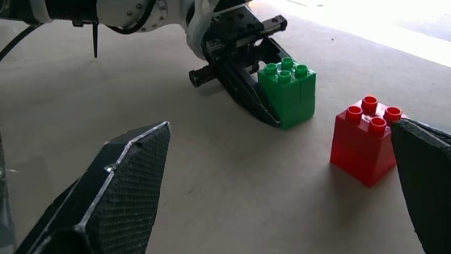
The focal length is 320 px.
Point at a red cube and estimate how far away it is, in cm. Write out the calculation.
Pixel: (365, 137)
Edges: (360, 181), (371, 95)
Span in pixels = sqrt((371 - 360)^2 + (181 - 95)^2) = 87 px
True span ≈ 5.2 cm
Distance = focal length * true span / span in pixels = 320 * 5.2 / 87 = 19.1 cm
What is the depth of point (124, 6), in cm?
29.9
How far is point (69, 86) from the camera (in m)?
0.31
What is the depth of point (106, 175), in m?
0.07
